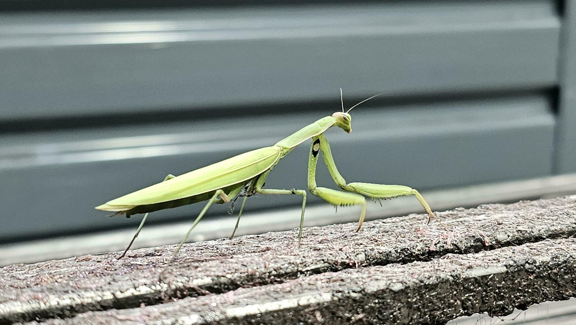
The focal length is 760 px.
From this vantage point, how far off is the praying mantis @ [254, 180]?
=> 19.7 centimetres
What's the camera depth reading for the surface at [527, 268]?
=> 17.1 centimetres
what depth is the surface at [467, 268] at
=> 16.7 centimetres
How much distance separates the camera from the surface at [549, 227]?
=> 18.4 centimetres
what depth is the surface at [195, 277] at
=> 16.1 centimetres
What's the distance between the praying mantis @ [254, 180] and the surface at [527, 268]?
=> 7.0 centimetres
